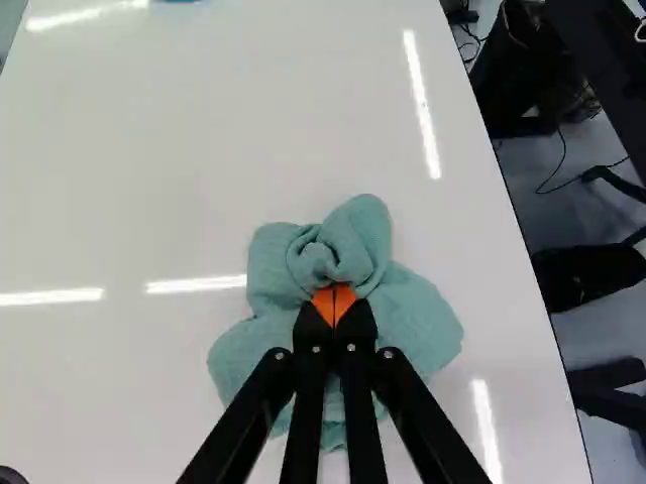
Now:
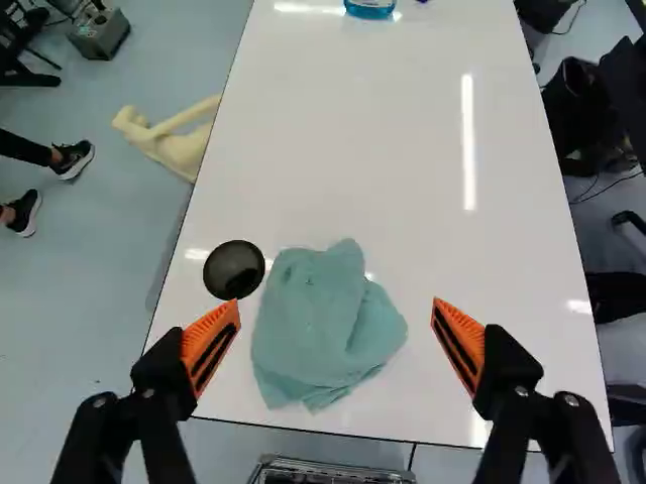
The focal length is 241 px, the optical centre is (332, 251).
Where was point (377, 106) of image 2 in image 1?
[200, 156]
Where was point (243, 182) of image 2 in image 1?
out of view
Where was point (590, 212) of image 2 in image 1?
[557, 173]
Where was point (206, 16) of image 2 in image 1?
hidden
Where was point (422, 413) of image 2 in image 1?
out of view
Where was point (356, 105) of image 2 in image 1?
[165, 161]
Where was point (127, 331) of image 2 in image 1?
hidden
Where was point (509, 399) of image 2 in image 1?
on the gripper
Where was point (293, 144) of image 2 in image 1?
[58, 264]
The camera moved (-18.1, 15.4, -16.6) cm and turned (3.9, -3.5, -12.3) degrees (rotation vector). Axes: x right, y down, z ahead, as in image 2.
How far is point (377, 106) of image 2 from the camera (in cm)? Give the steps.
Match in image 1: (200, 156)
Lens distortion: small
Corrected for the turn = (200, 156) rotated by (-3.9, 3.5, 12.3) degrees = (242, 154)
Disparity in x = 242 − 377 = -135 px
Pixels from centre = 242 − 332 = -90 px
Depth = (focal length × move right − pixels from centre × move ahead) / disparity = (241 × (-18.1) − (-90) × (-16.6)) / (-135) = (-4362.1 − 1494) / (-135) = -5856.1 / (-135) = 43.4 cm
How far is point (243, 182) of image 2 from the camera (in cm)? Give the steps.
Match in image 1: out of view, so can't triangulate
Depth by eye ≈ 38.1 cm
